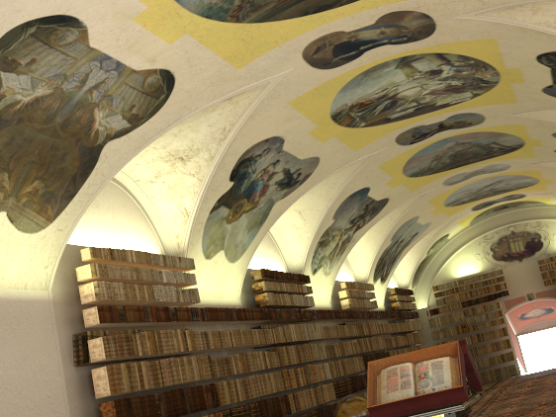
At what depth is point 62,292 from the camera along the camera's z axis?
14664 millimetres

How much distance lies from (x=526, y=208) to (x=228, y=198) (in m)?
25.4

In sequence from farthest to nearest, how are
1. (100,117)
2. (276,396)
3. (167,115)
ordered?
1. (276,396)
2. (167,115)
3. (100,117)

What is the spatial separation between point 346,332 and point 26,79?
17882 millimetres

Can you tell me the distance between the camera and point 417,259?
3993 cm

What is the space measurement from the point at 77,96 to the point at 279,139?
667 centimetres

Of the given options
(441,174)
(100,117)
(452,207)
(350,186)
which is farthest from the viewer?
(452,207)

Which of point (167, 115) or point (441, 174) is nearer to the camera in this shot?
point (167, 115)

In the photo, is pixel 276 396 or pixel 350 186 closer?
pixel 276 396

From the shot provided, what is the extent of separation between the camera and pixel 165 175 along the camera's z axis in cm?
1763

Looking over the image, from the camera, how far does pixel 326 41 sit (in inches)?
598

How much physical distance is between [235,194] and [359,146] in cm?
424

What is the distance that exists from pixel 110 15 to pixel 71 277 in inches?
204

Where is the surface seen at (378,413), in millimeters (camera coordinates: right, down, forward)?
(1269, 2581, 11126)

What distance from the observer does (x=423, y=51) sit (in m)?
16.7

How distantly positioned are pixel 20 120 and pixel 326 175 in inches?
453

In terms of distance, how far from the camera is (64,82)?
12239 mm

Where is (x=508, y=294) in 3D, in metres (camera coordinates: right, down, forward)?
(10.58, 3.99, 39.96)

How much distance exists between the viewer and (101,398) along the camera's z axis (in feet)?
49.0

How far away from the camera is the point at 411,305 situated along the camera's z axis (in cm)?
3885

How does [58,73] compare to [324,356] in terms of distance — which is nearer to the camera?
[58,73]

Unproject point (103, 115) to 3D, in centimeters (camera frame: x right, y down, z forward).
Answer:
(-264, -142, 1348)

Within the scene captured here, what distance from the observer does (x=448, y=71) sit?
1816 centimetres
